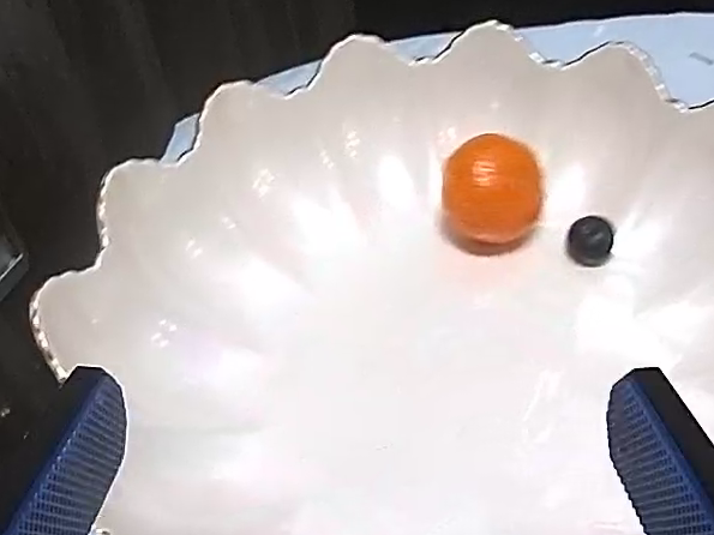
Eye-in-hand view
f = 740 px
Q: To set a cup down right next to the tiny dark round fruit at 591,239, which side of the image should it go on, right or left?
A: right
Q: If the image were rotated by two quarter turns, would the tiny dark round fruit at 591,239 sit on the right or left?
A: left
